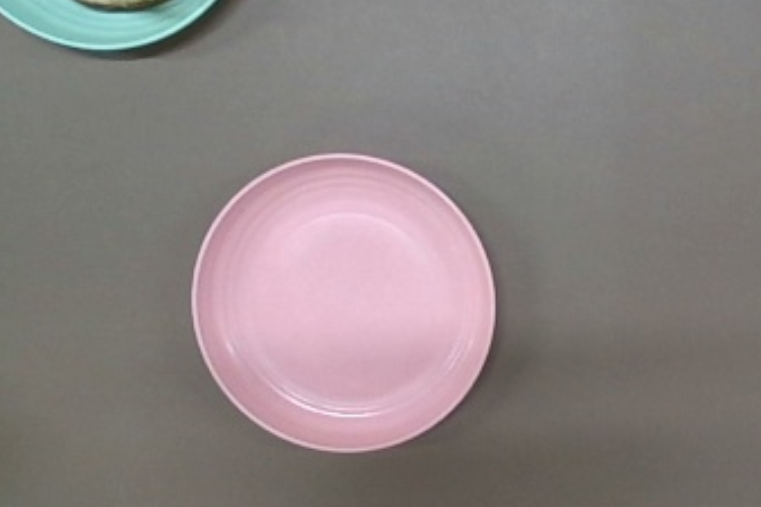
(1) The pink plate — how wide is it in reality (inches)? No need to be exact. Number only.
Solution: 8
